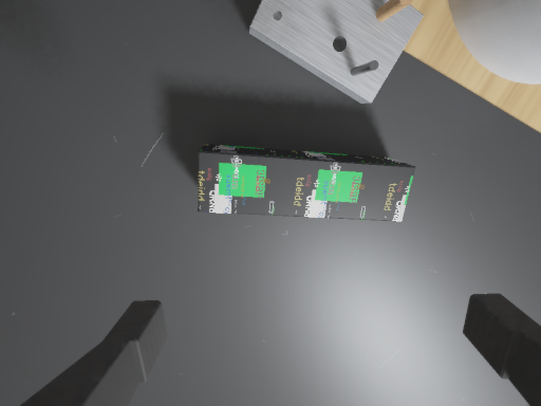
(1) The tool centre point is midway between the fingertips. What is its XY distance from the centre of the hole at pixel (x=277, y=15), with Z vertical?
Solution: 11.1 cm.
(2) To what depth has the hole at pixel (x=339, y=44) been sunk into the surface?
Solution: 1.0 cm.
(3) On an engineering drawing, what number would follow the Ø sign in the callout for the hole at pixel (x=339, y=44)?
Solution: 0.7 cm.
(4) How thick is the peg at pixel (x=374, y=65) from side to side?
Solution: 0.4 cm.
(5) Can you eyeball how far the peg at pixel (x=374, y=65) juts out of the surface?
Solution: 2.4 cm.
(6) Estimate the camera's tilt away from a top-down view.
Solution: 20 deg.
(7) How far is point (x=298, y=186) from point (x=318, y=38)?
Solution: 7.6 cm.
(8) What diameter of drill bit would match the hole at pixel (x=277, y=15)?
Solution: 0.4 cm.
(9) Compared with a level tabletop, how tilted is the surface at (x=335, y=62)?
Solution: 0 deg.
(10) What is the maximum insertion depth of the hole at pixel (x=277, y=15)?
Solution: 0.3 cm.
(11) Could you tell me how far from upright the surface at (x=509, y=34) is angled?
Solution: 2 deg.
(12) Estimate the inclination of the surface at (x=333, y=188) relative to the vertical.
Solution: 90 deg.
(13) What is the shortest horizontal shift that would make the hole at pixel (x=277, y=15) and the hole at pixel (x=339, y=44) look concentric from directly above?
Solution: 3.5 cm.
